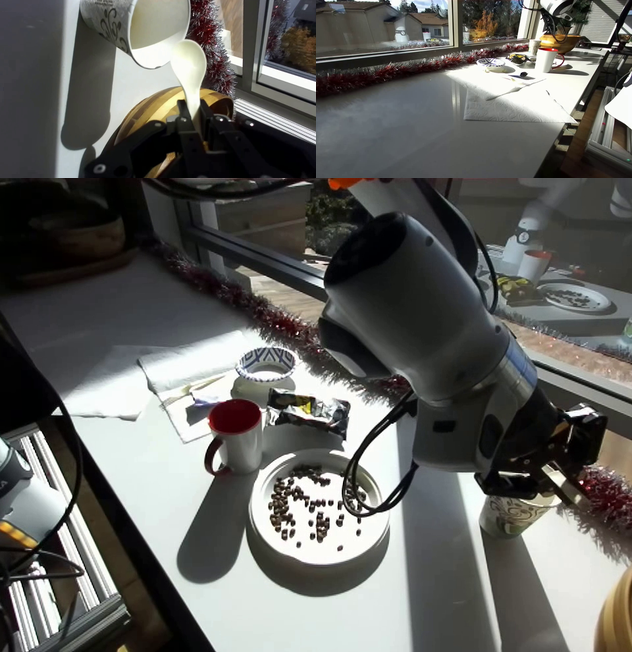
> At what distance from the camera does the white spoon at (190,77) appear?
A: 168mm
B: 349mm
A
> How far does pixel (234,149) lie from the point of view of this shot?
A: 139mm
B: 57mm
C: 217mm
D: 89mm
D
> Any idea how far the white spoon at (190,77) is from pixel (195,168)?
A: 230mm
B: 105mm
B
> How far from pixel (234,149) is pixel (93,23)?
A: 364mm
B: 191mm
B
